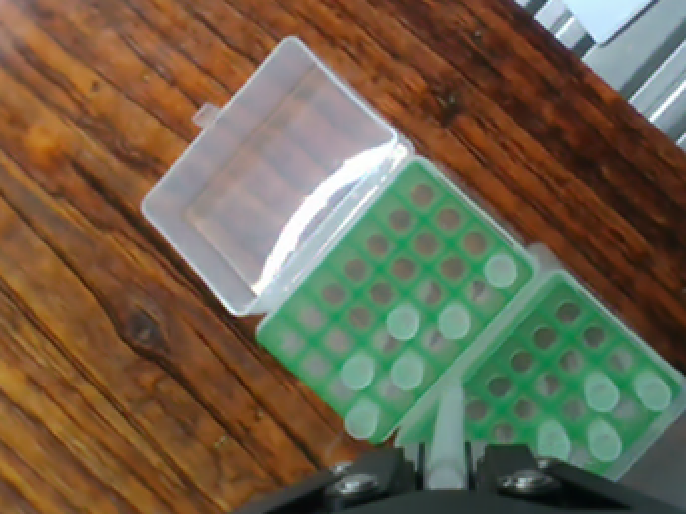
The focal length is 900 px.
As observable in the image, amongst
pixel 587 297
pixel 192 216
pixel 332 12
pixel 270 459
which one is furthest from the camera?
pixel 270 459

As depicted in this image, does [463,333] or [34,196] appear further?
[34,196]

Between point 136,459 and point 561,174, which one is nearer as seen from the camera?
point 561,174

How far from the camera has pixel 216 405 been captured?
23.73 inches

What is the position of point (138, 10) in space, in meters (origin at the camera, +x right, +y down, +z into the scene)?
(-0.127, -0.154, 0.579)

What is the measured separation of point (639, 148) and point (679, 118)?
30 millimetres

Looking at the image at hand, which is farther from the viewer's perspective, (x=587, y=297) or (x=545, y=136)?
(x=545, y=136)

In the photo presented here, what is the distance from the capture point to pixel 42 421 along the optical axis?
62.5cm

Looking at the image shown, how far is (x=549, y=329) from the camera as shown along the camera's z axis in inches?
16.54

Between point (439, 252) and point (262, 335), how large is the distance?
97mm

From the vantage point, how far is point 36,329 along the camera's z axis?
0.618m

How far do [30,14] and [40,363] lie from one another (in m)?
0.223

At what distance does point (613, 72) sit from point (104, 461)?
41.1 centimetres

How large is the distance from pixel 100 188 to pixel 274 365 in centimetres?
15.8

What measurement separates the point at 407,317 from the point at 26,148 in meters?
0.305

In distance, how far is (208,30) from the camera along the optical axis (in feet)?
1.877

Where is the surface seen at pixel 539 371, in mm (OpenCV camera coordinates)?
(93, 55, 424)

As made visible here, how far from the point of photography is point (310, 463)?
1.952 feet

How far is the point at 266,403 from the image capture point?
1.957ft

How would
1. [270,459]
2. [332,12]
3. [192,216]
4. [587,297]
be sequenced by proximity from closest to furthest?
[587,297]
[192,216]
[332,12]
[270,459]

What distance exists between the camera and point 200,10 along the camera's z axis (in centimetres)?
57.2

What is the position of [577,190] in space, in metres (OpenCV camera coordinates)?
(0.144, -0.041, 0.543)

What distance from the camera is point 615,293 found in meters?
0.547
